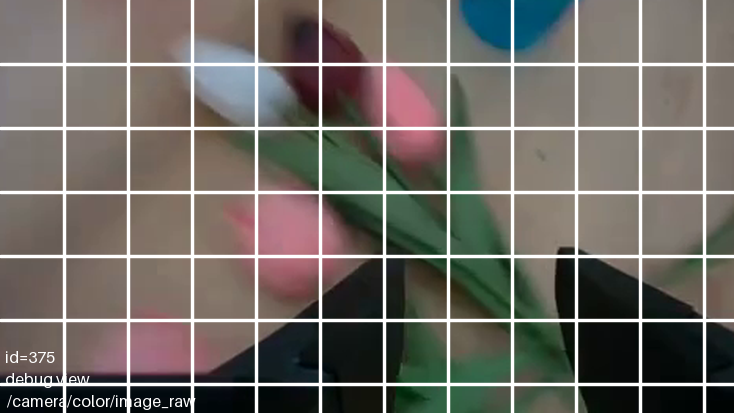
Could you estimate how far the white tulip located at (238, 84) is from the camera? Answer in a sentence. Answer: The white tulip located at (238, 84) appears at a camera distance of 8.1 inches.
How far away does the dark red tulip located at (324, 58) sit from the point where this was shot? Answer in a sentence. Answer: From where the picture was taken, the dark red tulip located at (324, 58) is about 8.6 inches away.
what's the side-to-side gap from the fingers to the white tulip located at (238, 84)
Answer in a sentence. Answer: The lateral move that lines the hand up with the white tulip located at (238, 84) is 3.6 inches to the left.
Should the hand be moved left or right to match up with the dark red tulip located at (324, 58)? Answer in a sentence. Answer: The side of the gripper that the dark red tulip located at (324, 58) is on is the left.
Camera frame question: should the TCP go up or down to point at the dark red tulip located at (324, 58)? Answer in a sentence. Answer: In image space, the end effector points at the dark red tulip located at (324, 58) after moving up.
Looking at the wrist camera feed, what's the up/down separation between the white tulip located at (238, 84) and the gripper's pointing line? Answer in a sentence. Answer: To line the gripper up with the white tulip located at (238, 84) in its own frame, it must move 0.9 inches up.
